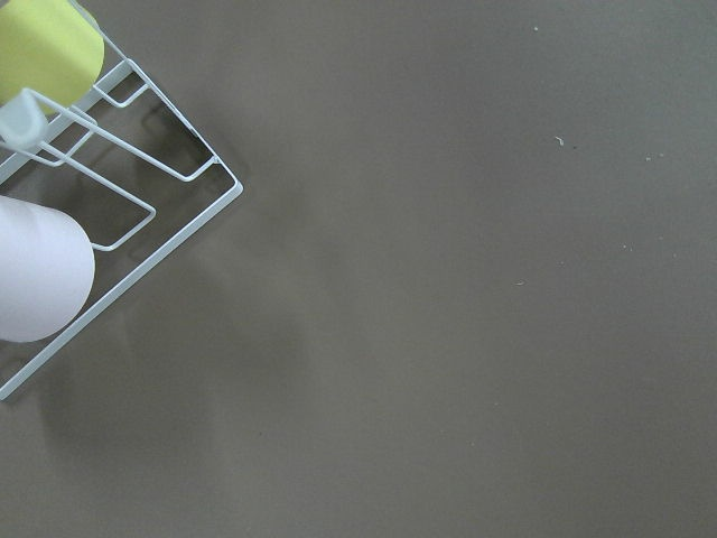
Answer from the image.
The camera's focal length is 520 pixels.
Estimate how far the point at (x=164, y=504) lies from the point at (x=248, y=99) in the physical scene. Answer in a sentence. Measured in 3D, the distance from the point at (x=248, y=99) to the point at (x=164, y=504) is 30.0 cm.
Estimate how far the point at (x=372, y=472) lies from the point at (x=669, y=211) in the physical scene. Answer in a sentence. Measured in 3D, the distance from the point at (x=669, y=211) to the point at (x=372, y=472) is 27.1 cm.
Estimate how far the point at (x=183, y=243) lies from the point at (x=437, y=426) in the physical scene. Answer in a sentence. Measured in 3D, the distance from the point at (x=437, y=426) to the point at (x=183, y=243) is 22.5 cm.
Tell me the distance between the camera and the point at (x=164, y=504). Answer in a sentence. The z-distance from the camera to the point at (x=164, y=504) is 36.3 cm.
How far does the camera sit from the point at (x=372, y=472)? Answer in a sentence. The point at (x=372, y=472) has a depth from the camera of 35.3 cm.
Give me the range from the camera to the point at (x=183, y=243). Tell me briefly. The camera depth at the point at (x=183, y=243) is 38.6 cm.
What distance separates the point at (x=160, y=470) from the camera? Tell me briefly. The point at (x=160, y=470) is at a depth of 36.7 cm.
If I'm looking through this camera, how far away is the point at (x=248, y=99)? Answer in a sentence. The camera sees the point at (x=248, y=99) at a depth of 39.6 cm.
